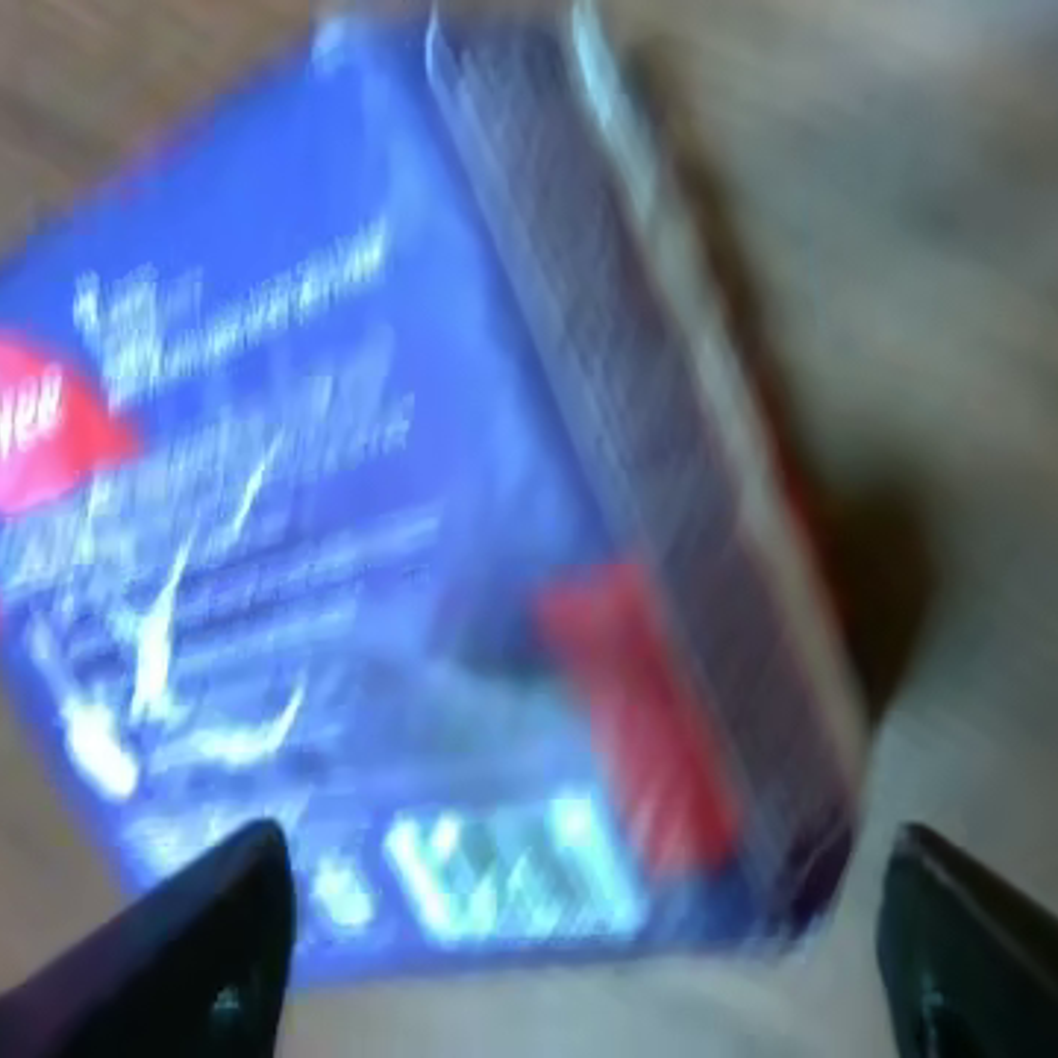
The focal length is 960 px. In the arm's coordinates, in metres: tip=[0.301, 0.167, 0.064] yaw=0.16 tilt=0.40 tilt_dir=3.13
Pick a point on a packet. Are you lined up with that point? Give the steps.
Packet: pixel (327, 442)
Spot straight below the gripper: (637, 781)
Offset right in the image ≈ -0.041 m
Offset up in the image ≈ 0.035 m
Image right, in the arm's axes = (cos(yaw), sin(yaw)) = (cos(0.16), sin(0.16)) = (0.987, 0.159)
Image up, in the arm's axes = (-sin(yaw), cos(yaw)) = (-0.159, 0.987)
Move = offset right * image right + offset up * image up = -0.041 * (0.987, 0.159) + 0.035 * (-0.159, 0.987) = (-0.046, 0.028) m
Goal = tip + move = (0.301, 0.167) + (-0.046, 0.028) = (0.255, 0.195) m
Distance to move = sqrt((-0.046)^2 + 0.028^2) = 0.054 m
Lined up (within 0.02 m)? 0.054 >= 0.02, so no
